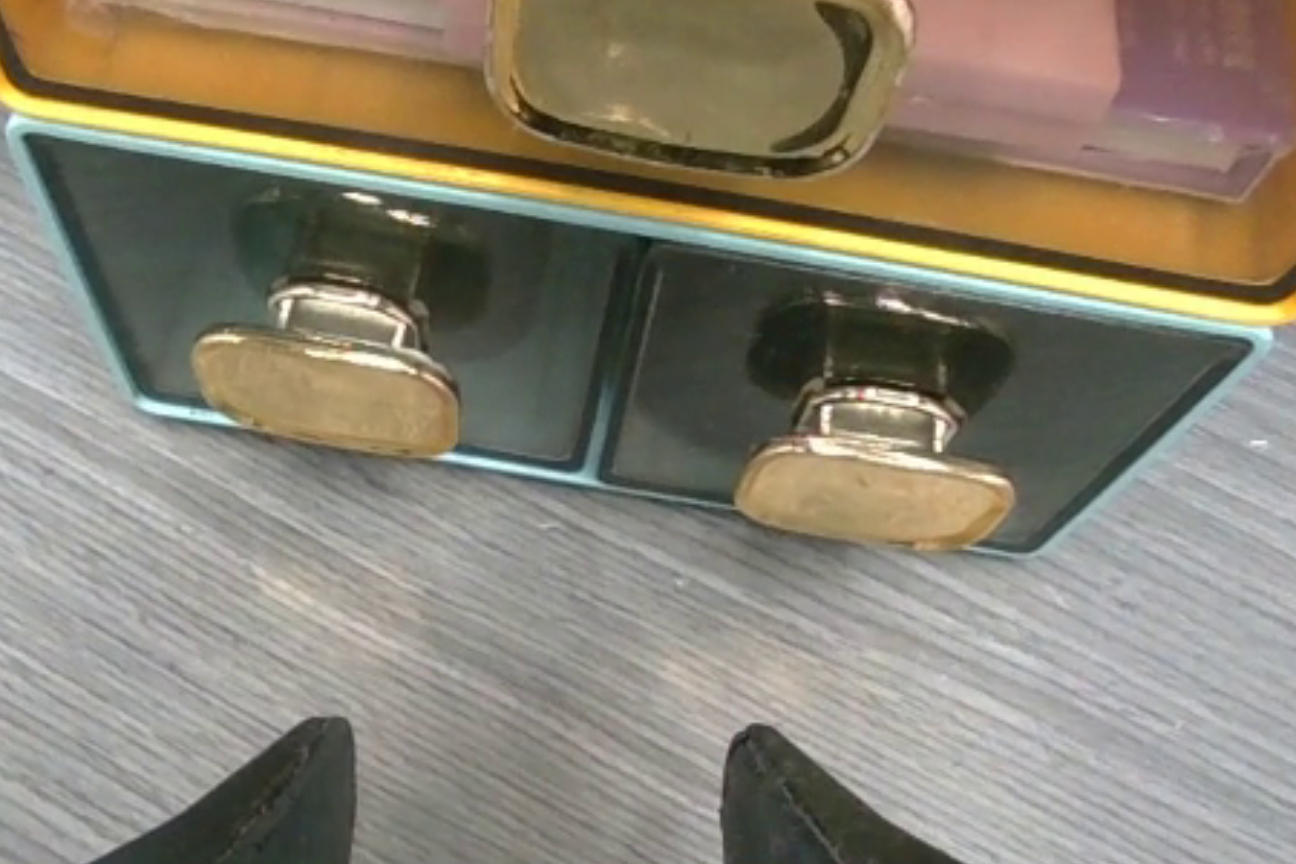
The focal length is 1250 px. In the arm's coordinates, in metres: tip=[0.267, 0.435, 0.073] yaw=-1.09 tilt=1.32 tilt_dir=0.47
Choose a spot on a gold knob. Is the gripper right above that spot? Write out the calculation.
Gold knob: at (701, 38)
Where the gripper would land: (514, 859)
Error right in the picture ≈ 0.012 m
Error up in the picture ≈ 0.048 m
Picture right, in the arm's axes = (cos(yaw), sin(yaw)) = (cos(-1.09), sin(-1.09)) = (0.462, -0.887)
Picture up, in the arm's axes = (-sin(yaw), cos(yaw)) = (0.887, 0.462)
Move = error right × picture right + error up × picture up = 0.012 × (0.462, -0.887) + 0.048 × (0.887, 0.462) = (0.048, 0.012) m
Goal = tip + move = (0.267, 0.435) + (0.048, 0.012) = (0.315, 0.447) m
Distance to move = √(0.048² + 0.012²) = 0.049 m
Lined up (within 0.02 m)? 0.049 ≥ 0.02, so no
